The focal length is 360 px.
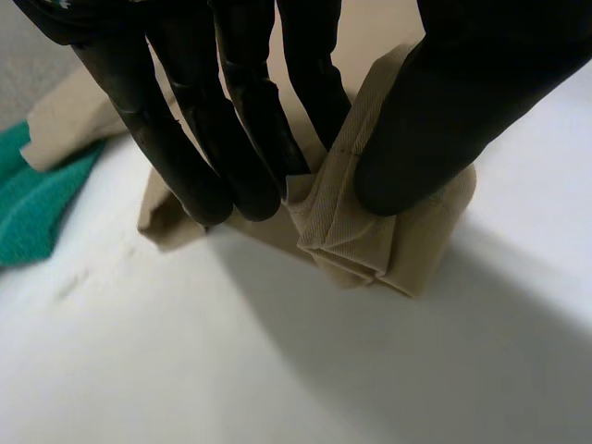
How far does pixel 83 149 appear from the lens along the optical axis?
12.98 inches

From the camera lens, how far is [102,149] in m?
0.308
